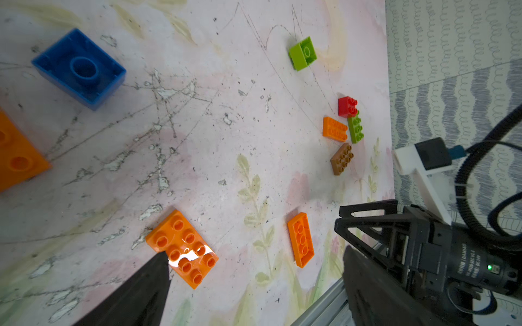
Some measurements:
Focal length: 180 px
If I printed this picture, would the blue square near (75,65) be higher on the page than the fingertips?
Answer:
Yes.
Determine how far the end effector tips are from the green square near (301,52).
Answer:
The fingertips are 25.2 centimeters from the green square near (301,52).
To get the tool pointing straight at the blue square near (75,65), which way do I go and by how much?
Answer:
That's 11.3 centimeters left and 8.5 centimeters up.
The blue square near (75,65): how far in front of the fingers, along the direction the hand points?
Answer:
Roughly 6.4 centimeters ahead of the tips.
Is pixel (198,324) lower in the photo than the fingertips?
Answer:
Yes.
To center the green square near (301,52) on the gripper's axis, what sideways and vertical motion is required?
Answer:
In the gripper frame, pointing the fingers straight at the green square near (301,52) calls for a shift of 6.2 centimeters right and 9.6 centimeters up.
